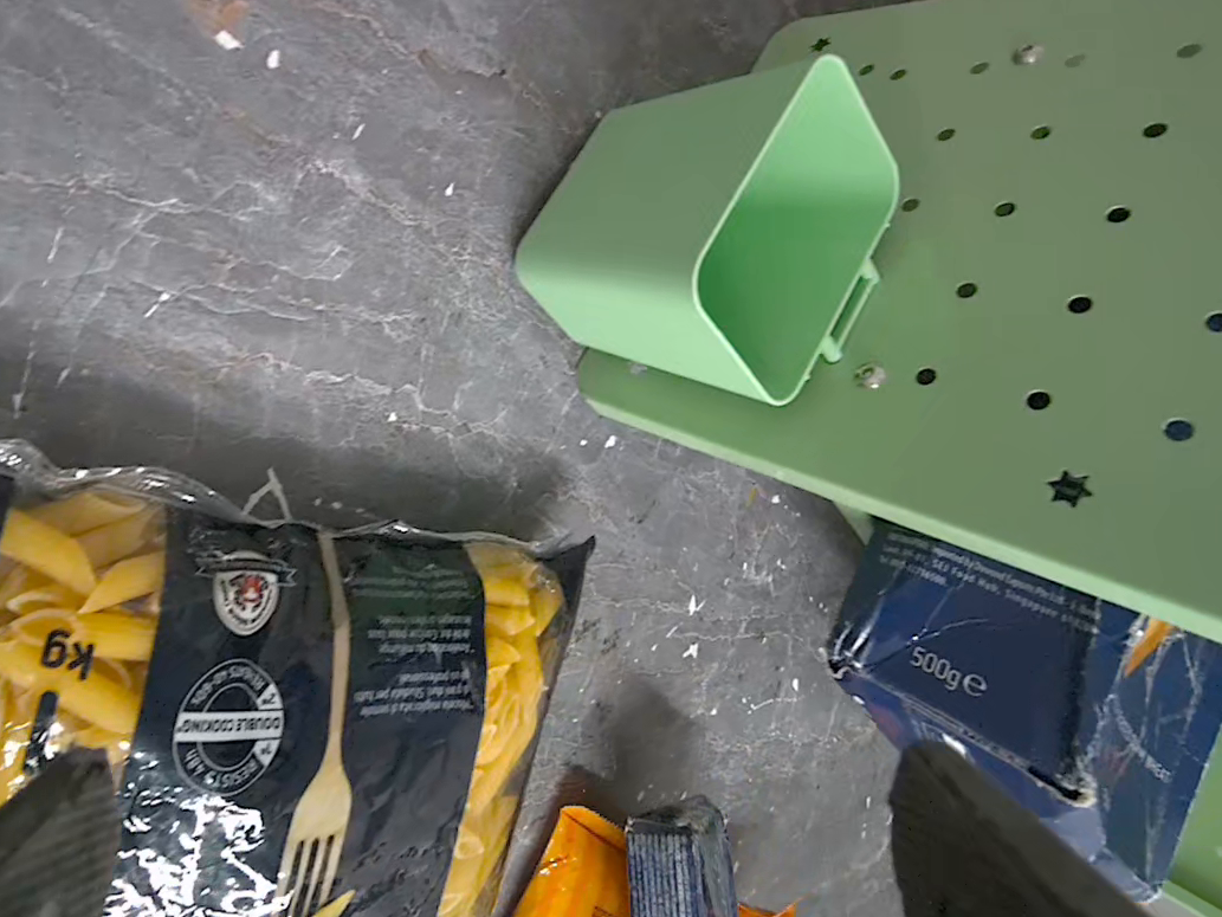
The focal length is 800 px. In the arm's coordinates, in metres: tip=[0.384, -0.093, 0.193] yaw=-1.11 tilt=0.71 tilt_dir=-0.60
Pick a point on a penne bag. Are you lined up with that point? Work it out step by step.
Penne bag: pixel (301, 680)
Going straight down, the gripper lands at: (136, 456)
Error right in the image ≈ 0.027 m
Error up in the image ≈ -0.052 m
Image right, in the arm's axes = (cos(yaw), sin(yaw)) = (cos(-1.11), sin(-1.11)) = (0.445, -0.896)
Image up, in the arm's axes = (-sin(yaw), cos(yaw)) = (0.896, 0.445)
Move = error right · image right + error up · image up = 0.027 · (0.445, -0.896) + (-0.052) · (0.896, 0.445) = (-0.035, -0.047) m
Target = tip + move = (0.384, -0.093) + (-0.035, -0.047) = (0.349, -0.140) m
Length of the move = √((-0.035)² + (-0.047)²) = 0.059 m
Lined up (within 0.02 m)? 0.059 ≥ 0.02, so no
